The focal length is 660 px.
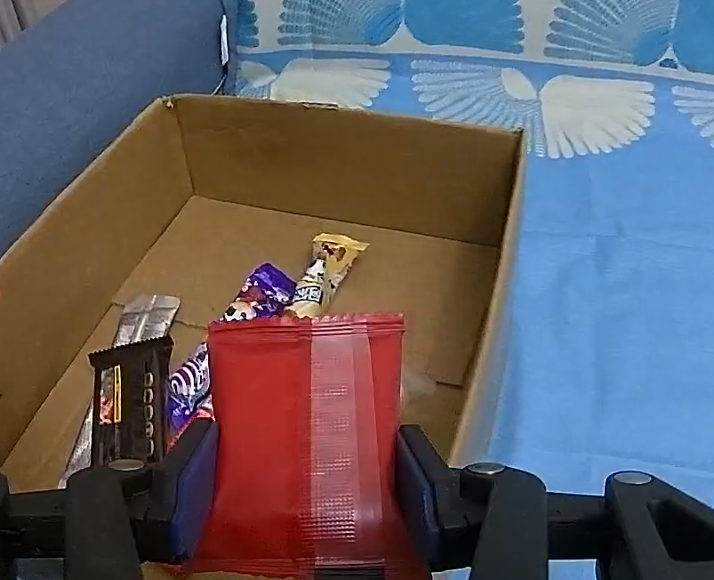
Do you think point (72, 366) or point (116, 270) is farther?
point (116, 270)

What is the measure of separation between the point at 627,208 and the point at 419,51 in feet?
1.007

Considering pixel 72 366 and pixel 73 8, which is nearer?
pixel 72 366

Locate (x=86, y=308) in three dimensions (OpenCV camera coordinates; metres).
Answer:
(-0.192, 0.013, 0.448)

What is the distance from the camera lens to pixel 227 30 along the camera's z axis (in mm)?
706

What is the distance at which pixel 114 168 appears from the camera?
1.484 feet

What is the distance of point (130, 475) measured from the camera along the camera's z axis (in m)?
0.093

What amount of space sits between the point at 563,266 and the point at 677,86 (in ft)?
1.059

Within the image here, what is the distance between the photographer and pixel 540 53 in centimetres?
69.4

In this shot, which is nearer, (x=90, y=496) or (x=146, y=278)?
(x=90, y=496)

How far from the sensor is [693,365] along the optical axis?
1.421ft

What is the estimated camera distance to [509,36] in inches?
27.20

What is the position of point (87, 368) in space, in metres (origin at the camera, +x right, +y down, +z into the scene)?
(-0.185, 0.055, 0.432)

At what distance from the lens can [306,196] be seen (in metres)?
0.524

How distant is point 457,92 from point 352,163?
28.0cm

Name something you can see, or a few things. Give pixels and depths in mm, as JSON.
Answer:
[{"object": "red pouch", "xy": [305, 442], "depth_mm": 137}]

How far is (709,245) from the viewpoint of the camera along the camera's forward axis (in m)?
0.519

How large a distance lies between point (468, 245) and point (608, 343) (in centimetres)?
12.9
